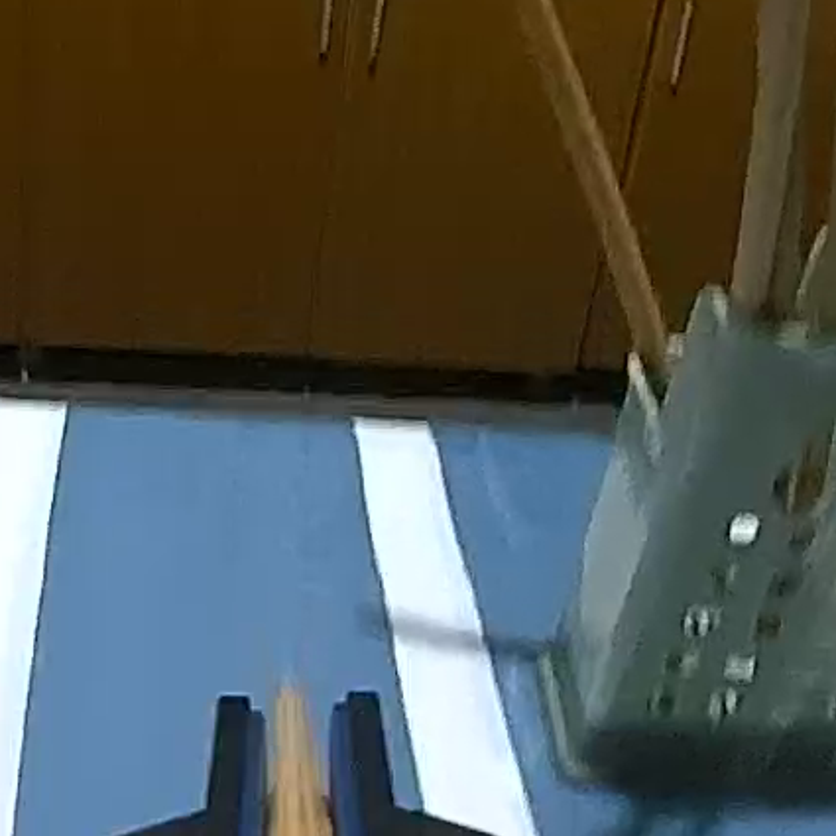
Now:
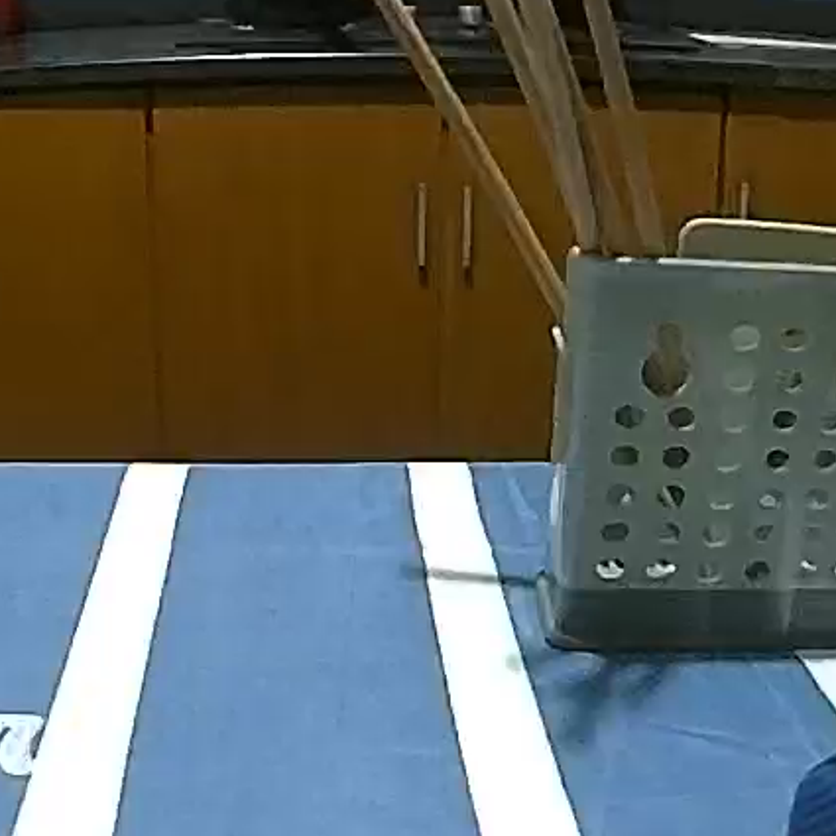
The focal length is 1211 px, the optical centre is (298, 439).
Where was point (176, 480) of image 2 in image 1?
[50, 428]
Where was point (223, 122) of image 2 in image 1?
out of view
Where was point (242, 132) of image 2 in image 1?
out of view
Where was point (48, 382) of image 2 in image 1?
out of view
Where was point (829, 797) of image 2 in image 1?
on the gripper
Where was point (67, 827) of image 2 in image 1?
out of view
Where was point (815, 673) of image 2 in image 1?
out of view
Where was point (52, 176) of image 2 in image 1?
out of view
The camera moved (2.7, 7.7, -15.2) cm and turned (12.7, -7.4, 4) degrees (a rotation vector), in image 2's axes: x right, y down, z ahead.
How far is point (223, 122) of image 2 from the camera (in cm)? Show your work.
Match in image 1: out of view, so can't triangulate
Estimated depth ≈ 152.5 cm
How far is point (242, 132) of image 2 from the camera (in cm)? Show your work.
Match in image 1: out of view, so can't triangulate
Estimated depth ≈ 153.0 cm
